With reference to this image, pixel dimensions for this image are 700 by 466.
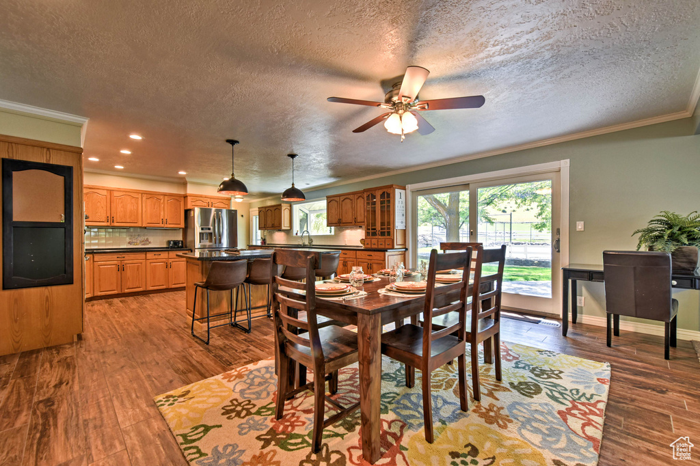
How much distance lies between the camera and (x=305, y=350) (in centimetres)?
166

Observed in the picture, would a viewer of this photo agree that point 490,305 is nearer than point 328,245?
Yes

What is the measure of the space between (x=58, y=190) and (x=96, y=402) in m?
2.36

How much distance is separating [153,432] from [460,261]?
2.03 m

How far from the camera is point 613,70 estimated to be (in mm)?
2254

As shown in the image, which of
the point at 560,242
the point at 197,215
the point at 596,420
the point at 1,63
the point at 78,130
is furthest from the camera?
the point at 197,215

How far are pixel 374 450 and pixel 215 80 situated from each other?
2796 mm

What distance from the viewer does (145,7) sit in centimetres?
161

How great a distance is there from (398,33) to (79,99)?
115 inches

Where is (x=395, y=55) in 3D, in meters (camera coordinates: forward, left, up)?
(2.05, -0.32, 1.26)

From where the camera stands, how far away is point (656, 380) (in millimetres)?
2199

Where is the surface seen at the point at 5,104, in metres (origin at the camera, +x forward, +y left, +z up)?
(2.73, 3.25, 1.21)

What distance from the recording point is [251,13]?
1665 millimetres

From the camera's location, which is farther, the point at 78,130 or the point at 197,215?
the point at 197,215

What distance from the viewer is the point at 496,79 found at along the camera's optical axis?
2396 millimetres

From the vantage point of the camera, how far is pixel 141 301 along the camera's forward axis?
5223 millimetres

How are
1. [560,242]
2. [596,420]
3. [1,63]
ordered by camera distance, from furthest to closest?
[560,242] → [1,63] → [596,420]

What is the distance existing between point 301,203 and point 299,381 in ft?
21.1

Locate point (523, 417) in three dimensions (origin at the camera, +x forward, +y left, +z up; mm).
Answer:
(1762, -1058, -1125)

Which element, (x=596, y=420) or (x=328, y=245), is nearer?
(x=596, y=420)

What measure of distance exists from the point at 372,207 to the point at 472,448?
471 centimetres

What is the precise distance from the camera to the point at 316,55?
2.05 metres

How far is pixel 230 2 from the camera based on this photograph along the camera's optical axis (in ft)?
5.19
